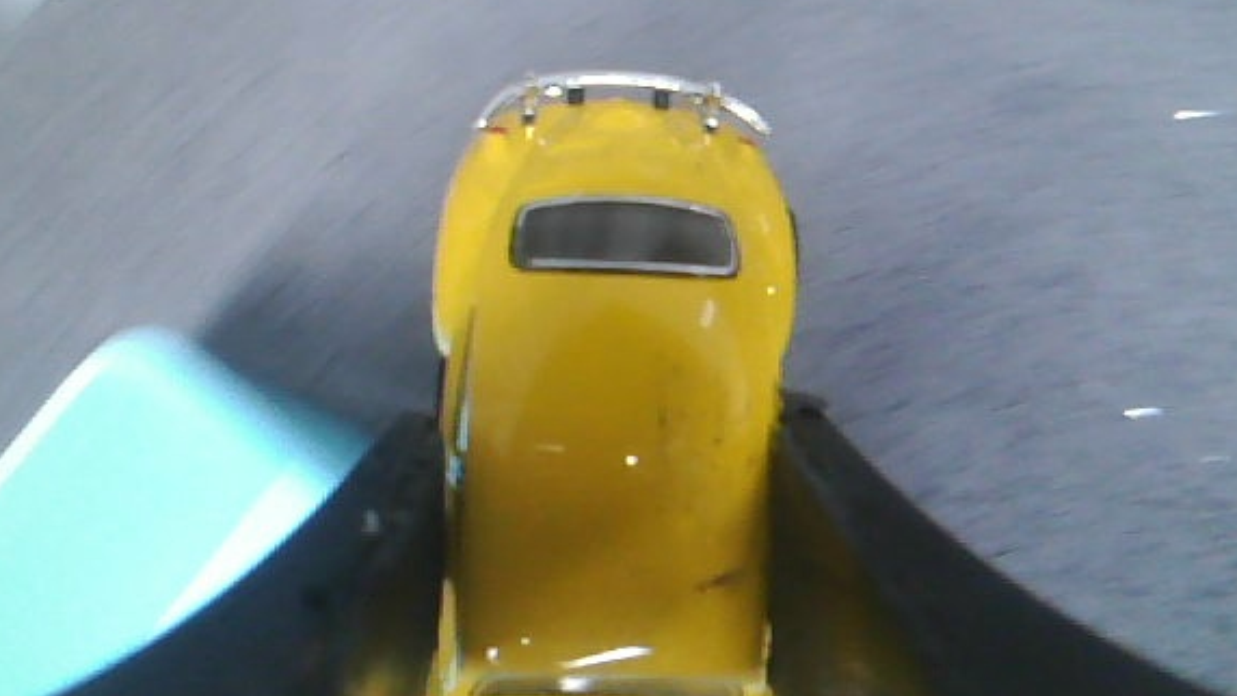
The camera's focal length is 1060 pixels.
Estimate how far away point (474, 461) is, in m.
0.11
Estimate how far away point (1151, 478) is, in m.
0.28
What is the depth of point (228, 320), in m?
0.32
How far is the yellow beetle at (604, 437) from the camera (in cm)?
11.0
